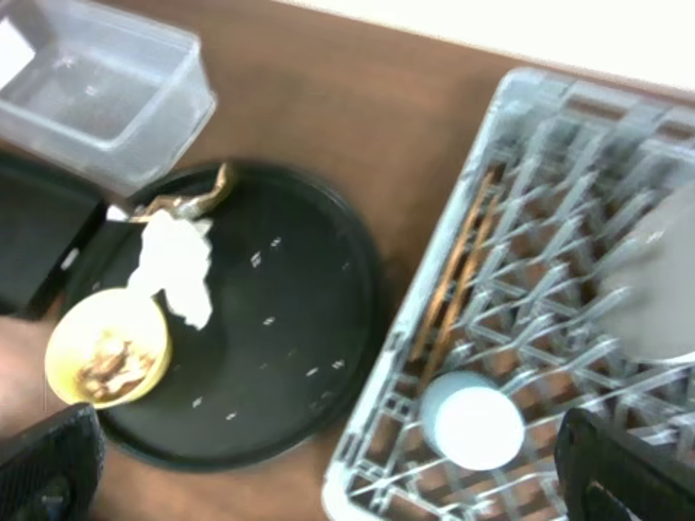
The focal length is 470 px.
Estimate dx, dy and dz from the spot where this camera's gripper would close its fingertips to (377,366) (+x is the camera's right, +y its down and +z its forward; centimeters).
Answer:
(2.9, 5.3, 29.2)

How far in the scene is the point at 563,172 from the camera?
573mm

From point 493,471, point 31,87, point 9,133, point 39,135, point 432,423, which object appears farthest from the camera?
point 31,87

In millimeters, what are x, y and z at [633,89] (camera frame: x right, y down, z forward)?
(383, -230, 646)

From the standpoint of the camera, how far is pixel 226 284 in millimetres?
531

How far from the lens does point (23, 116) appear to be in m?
0.537

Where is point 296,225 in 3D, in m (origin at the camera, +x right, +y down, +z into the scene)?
(-0.062, -0.042, 0.564)

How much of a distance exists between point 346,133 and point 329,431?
37.9 centimetres

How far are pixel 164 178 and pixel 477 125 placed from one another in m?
0.413

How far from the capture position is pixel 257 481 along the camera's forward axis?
0.443 m

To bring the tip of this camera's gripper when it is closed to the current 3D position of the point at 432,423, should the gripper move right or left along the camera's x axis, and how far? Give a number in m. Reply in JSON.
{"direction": "right", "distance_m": 0.070}

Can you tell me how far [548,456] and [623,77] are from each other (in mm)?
511

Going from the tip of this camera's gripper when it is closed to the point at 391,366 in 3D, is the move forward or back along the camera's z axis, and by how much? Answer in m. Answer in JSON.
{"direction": "forward", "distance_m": 0.307}

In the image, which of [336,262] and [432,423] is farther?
[336,262]

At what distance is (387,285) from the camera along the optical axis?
521 mm

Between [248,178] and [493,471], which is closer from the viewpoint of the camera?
[493,471]

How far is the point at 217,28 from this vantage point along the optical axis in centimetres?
73.6

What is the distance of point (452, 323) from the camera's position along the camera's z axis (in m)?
0.489

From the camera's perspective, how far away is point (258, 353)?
49.4 centimetres

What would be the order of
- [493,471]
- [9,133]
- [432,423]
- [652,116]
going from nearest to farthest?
[432,423]
[493,471]
[652,116]
[9,133]

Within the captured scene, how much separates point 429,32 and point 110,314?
589 mm

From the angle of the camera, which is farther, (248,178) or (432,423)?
(248,178)

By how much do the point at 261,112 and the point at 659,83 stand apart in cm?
53.3

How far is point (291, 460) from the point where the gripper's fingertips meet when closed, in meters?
0.392

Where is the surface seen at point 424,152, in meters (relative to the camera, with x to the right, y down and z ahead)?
(0.099, -0.139, 0.613)

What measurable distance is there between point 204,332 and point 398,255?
234 millimetres

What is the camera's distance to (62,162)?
62.1cm
